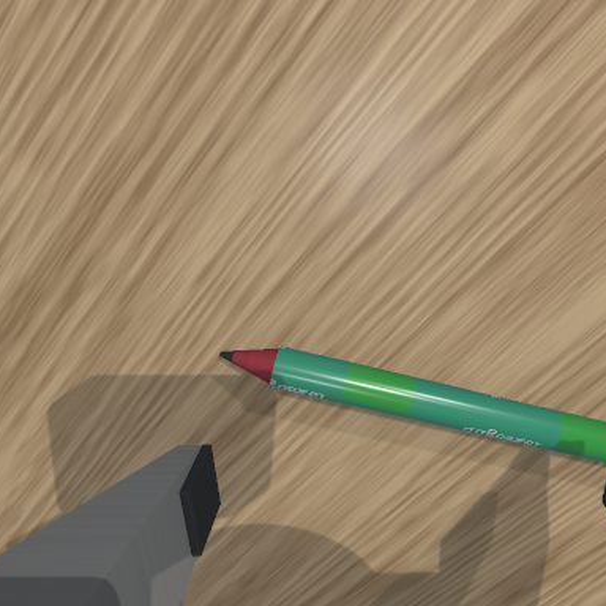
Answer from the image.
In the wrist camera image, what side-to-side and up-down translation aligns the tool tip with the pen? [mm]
right 8 millimeters, then up 8 millimeters

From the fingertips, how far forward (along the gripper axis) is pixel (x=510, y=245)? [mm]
24 millimeters

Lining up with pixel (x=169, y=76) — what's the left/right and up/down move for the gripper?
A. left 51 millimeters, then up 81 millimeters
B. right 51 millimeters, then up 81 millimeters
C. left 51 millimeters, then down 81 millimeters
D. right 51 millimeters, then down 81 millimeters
A. left 51 millimeters, then up 81 millimeters

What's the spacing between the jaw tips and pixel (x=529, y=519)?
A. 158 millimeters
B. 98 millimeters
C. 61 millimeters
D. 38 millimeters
C. 61 millimeters

